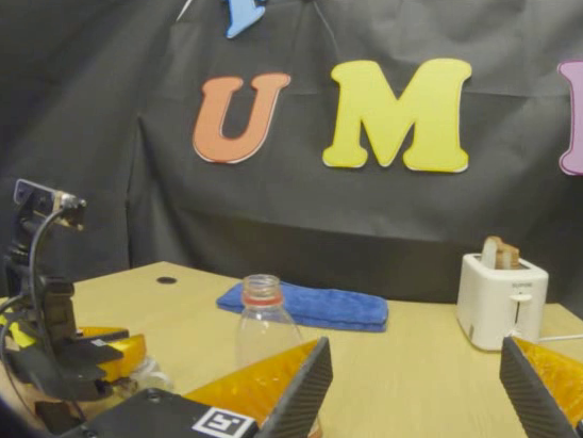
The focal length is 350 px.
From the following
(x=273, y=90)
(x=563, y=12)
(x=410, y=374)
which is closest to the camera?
(x=410, y=374)

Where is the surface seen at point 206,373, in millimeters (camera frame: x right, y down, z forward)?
(-155, 265, 476)

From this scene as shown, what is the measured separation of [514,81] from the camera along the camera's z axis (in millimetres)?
606

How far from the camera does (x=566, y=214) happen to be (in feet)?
1.84

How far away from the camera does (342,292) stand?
2.659 feet

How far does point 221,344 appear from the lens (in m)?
0.57

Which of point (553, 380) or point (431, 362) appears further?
point (431, 362)

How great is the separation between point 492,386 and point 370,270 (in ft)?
1.54

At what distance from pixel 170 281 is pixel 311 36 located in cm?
90.6

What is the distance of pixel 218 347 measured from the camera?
22.06 inches

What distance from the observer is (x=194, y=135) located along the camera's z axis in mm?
1135

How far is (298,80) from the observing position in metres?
0.93

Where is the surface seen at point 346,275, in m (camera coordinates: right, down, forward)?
(0.133, 0.162, 0.848)

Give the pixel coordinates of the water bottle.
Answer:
(266, 333)

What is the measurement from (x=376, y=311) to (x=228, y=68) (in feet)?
3.26

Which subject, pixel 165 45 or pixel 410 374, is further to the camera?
pixel 165 45

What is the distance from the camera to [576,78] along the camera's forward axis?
504 mm

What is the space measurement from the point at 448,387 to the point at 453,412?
0.07 m
